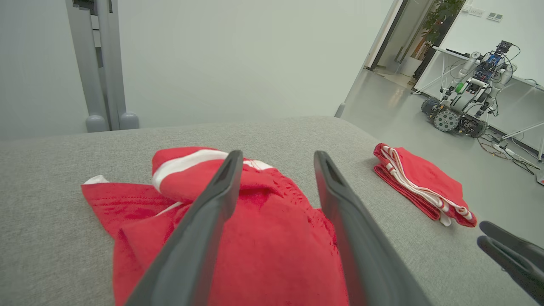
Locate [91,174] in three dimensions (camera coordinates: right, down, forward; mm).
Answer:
(-185, 30, 201)

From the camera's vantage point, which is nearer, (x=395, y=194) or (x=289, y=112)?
(x=395, y=194)

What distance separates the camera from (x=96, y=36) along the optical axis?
40.1 cm

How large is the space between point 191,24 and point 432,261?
24.65 inches

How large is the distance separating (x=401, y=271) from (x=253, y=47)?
645 mm

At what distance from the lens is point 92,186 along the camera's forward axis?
17.5 centimetres

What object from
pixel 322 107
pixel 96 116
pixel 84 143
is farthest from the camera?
pixel 322 107

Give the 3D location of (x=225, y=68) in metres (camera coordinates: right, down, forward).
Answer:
(-0.139, -0.221, 0.595)

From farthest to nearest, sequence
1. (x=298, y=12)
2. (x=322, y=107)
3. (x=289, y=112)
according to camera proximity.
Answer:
(x=322, y=107) > (x=289, y=112) > (x=298, y=12)

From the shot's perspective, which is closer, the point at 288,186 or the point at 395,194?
the point at 288,186

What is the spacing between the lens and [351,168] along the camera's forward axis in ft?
1.169

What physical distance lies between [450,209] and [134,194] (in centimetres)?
40.7

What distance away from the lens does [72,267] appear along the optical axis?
13.5cm

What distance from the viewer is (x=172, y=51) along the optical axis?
0.494 m

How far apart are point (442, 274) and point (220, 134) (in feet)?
1.133

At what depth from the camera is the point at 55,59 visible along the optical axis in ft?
1.253

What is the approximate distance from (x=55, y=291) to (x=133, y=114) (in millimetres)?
499

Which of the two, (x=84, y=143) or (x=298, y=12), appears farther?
(x=298, y=12)

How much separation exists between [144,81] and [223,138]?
1.088ft

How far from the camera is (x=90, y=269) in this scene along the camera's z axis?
0.453 ft

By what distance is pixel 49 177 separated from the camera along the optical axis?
18.5 centimetres

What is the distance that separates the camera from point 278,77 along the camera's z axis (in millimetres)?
719

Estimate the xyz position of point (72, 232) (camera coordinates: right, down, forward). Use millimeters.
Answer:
(-159, 70, 153)
